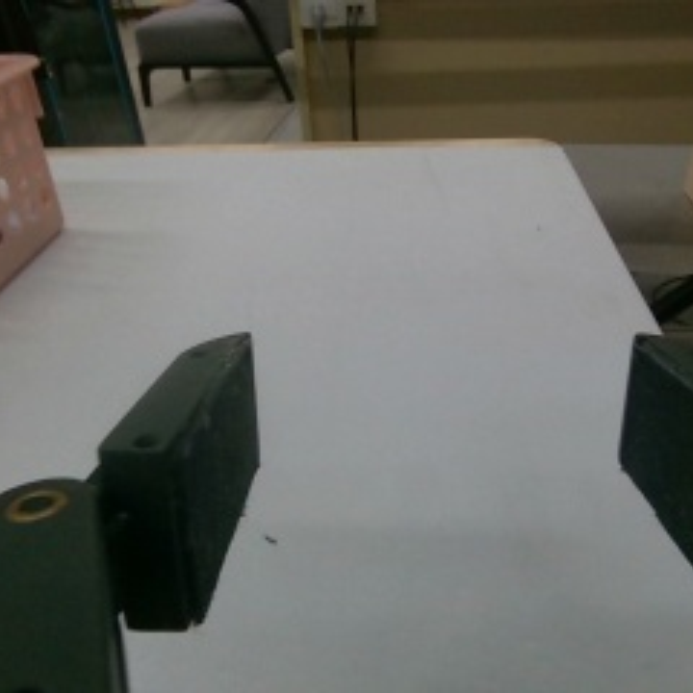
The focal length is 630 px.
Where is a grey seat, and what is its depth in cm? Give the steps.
Position in the image: (218, 38)
Opposite edges: (140, 54), (281, 51)
Size in the image = sqrt((281 - 140)^2 + (54 - 51)^2) = 141 px
Actual size ≈ 69.4 cm
Depth = focal length * actual size / size in the image = 630 * 69.4 / 141 = 310.1 cm
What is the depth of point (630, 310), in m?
0.241
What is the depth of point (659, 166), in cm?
230.0
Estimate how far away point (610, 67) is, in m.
1.428
